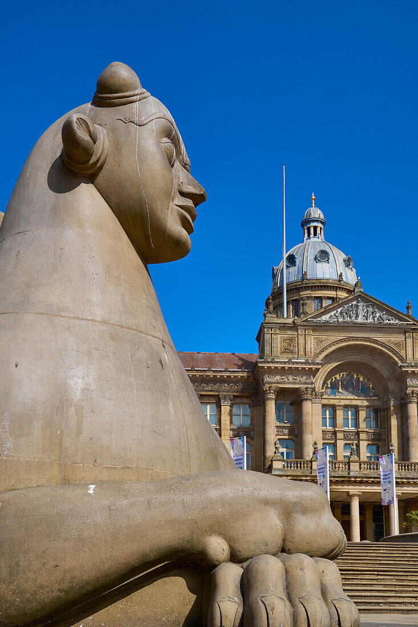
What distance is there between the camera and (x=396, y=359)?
4112cm

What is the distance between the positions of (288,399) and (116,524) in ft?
130

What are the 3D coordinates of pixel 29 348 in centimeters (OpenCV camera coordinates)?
(-83, 16, 325)

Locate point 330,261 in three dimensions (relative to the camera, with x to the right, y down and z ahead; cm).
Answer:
(1047, -445, 6047)

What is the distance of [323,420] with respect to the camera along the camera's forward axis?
42.3 metres

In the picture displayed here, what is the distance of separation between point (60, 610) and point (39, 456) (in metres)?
0.63

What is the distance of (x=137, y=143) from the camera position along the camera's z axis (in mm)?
3889

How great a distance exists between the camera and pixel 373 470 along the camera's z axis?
37.8 meters

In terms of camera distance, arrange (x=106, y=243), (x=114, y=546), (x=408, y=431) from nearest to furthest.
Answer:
(x=114, y=546) → (x=106, y=243) → (x=408, y=431)

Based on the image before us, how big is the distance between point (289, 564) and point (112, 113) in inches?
101

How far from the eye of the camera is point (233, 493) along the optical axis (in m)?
3.01

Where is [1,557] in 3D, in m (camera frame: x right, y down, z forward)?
(-0.81, 0.95, 2.74)

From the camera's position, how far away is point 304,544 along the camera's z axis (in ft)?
9.99

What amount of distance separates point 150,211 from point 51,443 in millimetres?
1509

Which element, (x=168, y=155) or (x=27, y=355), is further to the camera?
(x=168, y=155)

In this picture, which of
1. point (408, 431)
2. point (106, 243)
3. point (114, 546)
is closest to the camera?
point (114, 546)

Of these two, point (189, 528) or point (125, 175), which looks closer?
point (189, 528)

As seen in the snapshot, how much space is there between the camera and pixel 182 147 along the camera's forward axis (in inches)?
169

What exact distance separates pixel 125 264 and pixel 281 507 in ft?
5.25

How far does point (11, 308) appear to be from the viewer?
3.44 m

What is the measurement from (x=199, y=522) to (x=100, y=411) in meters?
0.68

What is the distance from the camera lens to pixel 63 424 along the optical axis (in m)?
3.10
